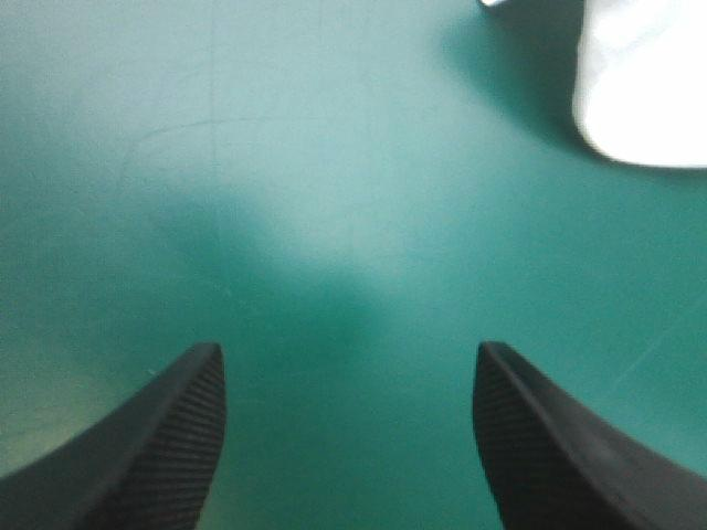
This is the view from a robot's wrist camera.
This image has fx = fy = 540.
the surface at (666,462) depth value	74 millimeters
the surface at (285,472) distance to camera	185 millimeters
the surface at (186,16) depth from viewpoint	172 millimeters
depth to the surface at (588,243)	204 millimeters
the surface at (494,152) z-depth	195 millimeters
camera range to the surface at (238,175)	178 millimeters
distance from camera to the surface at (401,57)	186 millimeters
